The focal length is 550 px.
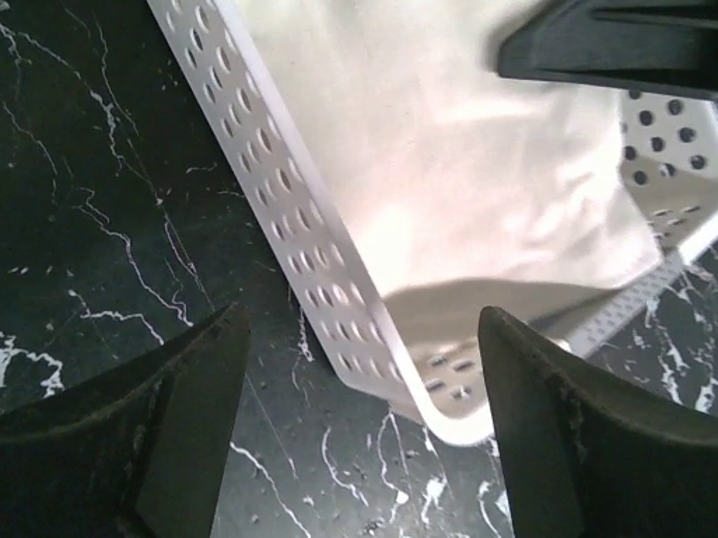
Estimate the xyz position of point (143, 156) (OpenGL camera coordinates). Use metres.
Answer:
(-0.087, 0.045, -0.219)

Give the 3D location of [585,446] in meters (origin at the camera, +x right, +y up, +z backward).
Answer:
(0.032, -0.025, -0.077)

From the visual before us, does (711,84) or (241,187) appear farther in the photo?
(241,187)

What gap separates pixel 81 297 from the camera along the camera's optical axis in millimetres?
206

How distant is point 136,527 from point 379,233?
164 mm

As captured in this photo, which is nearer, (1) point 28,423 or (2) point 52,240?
(1) point 28,423

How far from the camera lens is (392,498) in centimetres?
25.5

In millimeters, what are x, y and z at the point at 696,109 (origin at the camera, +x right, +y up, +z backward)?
(158, 74, -249)

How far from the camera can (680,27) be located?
0.595 feet

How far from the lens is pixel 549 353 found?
4.19 inches

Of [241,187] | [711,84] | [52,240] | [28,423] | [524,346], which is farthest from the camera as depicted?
[241,187]

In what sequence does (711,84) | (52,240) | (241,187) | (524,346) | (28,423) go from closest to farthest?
(28,423) < (524,346) < (711,84) < (52,240) < (241,187)

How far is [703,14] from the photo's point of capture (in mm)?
176

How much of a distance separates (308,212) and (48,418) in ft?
0.35

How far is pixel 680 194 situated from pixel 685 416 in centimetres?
23.1

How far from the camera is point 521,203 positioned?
0.22 metres

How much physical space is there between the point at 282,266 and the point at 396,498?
0.12 m

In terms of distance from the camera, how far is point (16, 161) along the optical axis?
0.20 m

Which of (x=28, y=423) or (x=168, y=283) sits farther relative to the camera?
(x=168, y=283)

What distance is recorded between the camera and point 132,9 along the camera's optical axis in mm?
222

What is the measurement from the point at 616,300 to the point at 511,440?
0.13m

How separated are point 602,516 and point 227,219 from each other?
190 millimetres

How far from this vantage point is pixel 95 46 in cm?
21.5
